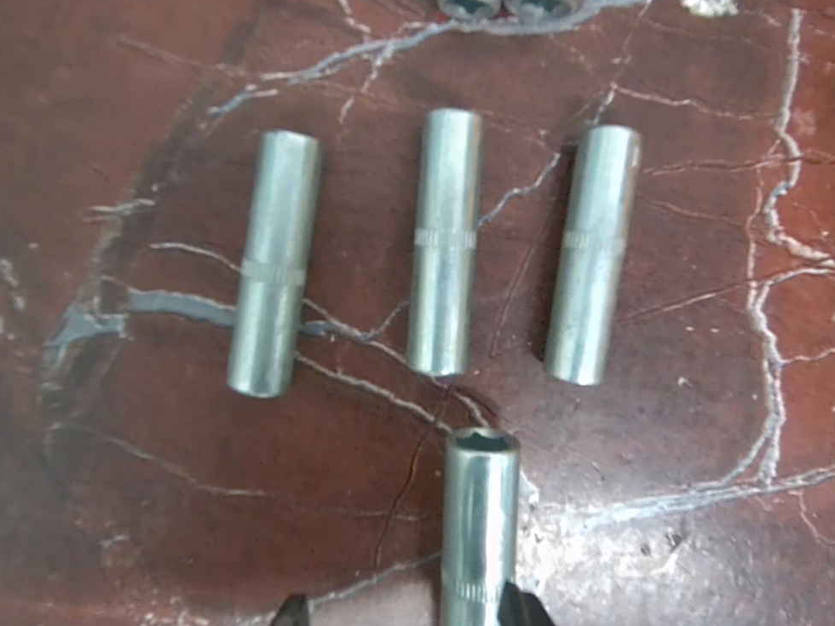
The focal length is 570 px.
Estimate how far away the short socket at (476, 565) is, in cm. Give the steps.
Physical size ≈ 1.4 cm
Opposite edges: (442, 564), (514, 567)
Apparent size = √((514 − 442)² + (567 − 564)²) = 72 px
Depth = focal length × physical size ÷ apparent size = 570 × 1.4 ÷ 72 = 11.1 cm
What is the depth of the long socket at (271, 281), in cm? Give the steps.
Physical size ≈ 4.5 cm
Opposite edges: (256, 396), (292, 133)
Apparent size = √((292 − 256)² + (396 − 133)²) = 265 px
Depth = focal length × physical size ÷ apparent size = 570 × 4.5 ÷ 265 = 9.7 cm
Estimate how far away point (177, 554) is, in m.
0.118
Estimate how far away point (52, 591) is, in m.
0.117
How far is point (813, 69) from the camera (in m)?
0.119
